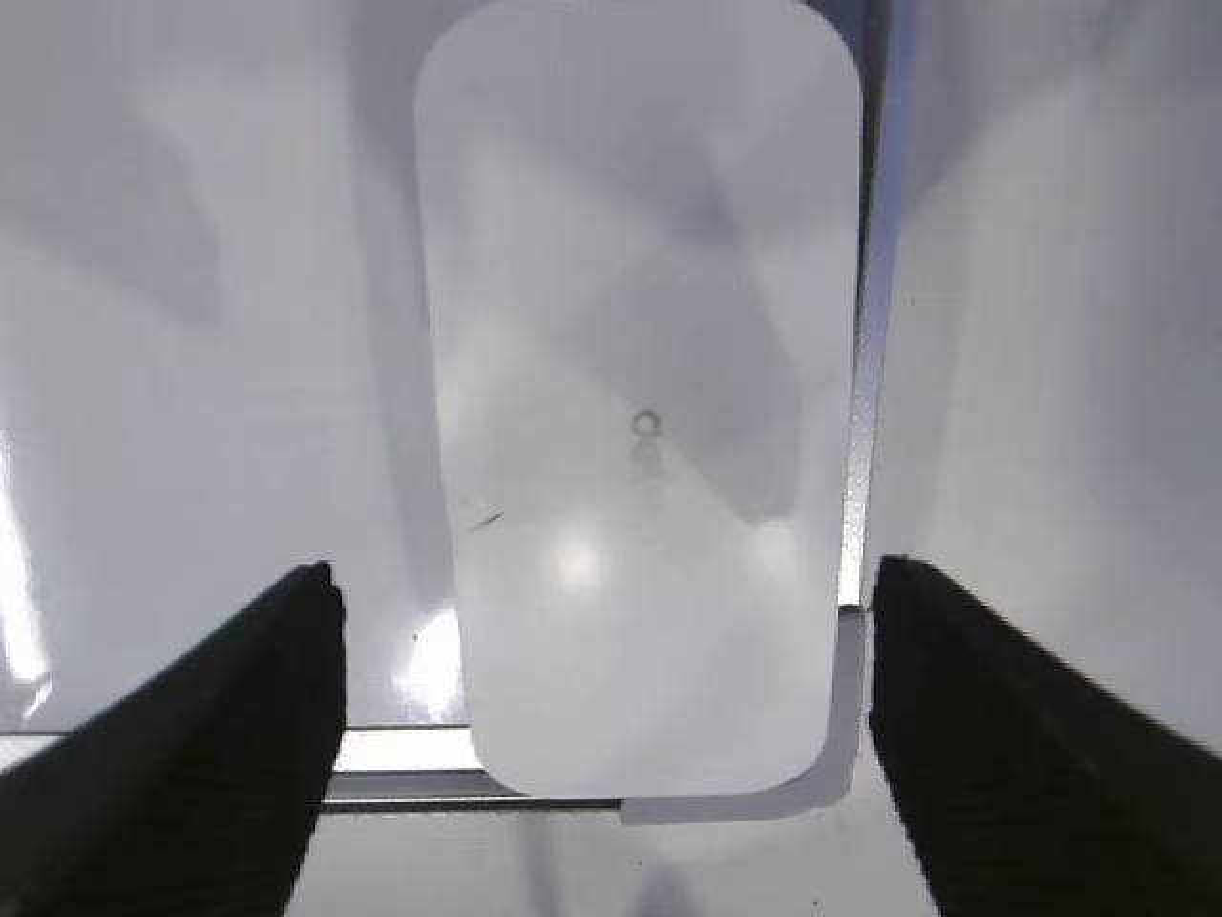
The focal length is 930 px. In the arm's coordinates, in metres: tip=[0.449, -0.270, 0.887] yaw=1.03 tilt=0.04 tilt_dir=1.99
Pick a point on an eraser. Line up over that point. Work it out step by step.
Eraser: pixel (640, 392)
Going straight down, the gripper lands at: (600, 529)
Error right in the picture ≈ 0.006 m
Error up in the picture ≈ 0.022 m
Picture right, in the arm's axes = (cos(yaw), sin(yaw)) = (cos(1.03), sin(1.03)) = (0.515, 0.857)
Picture up, in the arm's axes = (-sin(yaw), cos(yaw)) = (-0.857, 0.515)
Move = error right × picture right + error up × picture up = 0.006 × (0.515, 0.857) + 0.022 × (-0.857, 0.515) = (-0.016, 0.016) m
Target = tip + move = (0.449, -0.270) + (-0.016, 0.016) = (0.433, -0.254) m
Length of the move = √((-0.016)² + 0.016²) = 0.023 m
Already lined up (within 0.02 m)? 0.023 ≥ 0.02, so no
